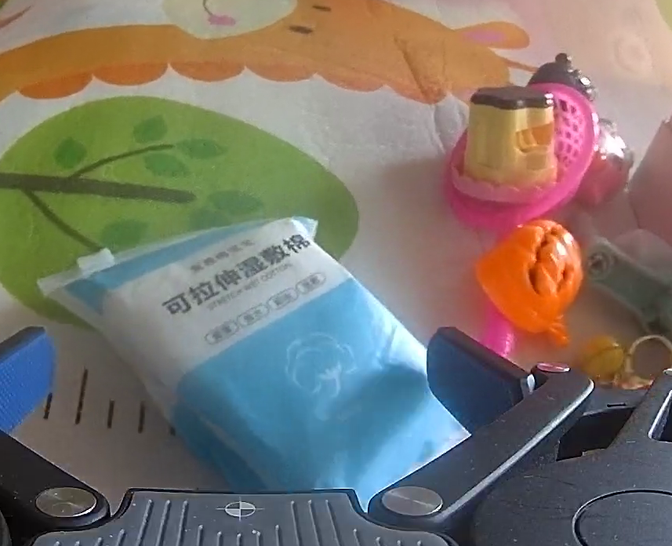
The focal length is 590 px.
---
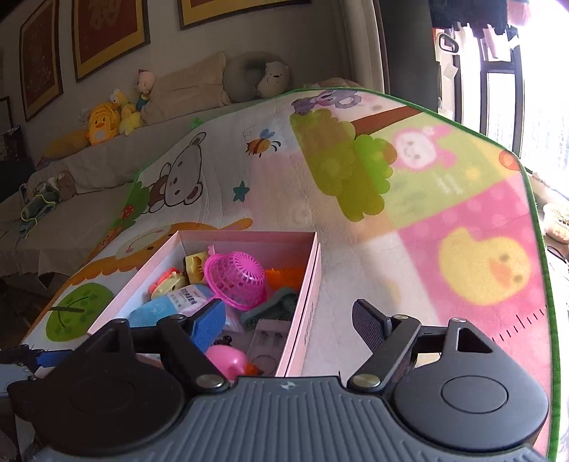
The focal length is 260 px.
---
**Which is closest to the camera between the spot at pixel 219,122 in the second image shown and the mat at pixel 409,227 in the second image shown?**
Of the spot at pixel 219,122 in the second image shown and the mat at pixel 409,227 in the second image shown, nearest the camera position is the mat at pixel 409,227 in the second image shown.

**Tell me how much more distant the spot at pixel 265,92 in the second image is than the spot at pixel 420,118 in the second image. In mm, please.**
Measured from the camera, the spot at pixel 265,92 in the second image sits behind the spot at pixel 420,118 in the second image by 659mm.

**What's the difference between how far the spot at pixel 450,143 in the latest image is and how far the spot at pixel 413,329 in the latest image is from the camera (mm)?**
The camera's distance to the spot at pixel 450,143 in the latest image is greater than its distance to the spot at pixel 413,329 in the latest image by 276mm.

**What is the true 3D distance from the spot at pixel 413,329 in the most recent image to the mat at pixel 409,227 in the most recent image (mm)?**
Measured point to point, the spot at pixel 413,329 in the most recent image and the mat at pixel 409,227 in the most recent image are 294mm apart.

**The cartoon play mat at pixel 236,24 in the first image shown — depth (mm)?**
From the lens, the cartoon play mat at pixel 236,24 in the first image shown is about 349mm away.

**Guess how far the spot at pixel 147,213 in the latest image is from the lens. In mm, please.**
Relative to the camera, the spot at pixel 147,213 in the latest image sits at a depth of 685mm.

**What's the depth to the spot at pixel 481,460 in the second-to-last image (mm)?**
The range from the camera to the spot at pixel 481,460 in the second-to-last image is 77mm.

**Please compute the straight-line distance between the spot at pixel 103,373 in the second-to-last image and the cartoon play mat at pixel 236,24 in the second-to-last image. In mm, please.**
The actual distance between the spot at pixel 103,373 in the second-to-last image and the cartoon play mat at pixel 236,24 in the second-to-last image is close to 258mm.

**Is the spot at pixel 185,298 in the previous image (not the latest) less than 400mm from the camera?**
yep

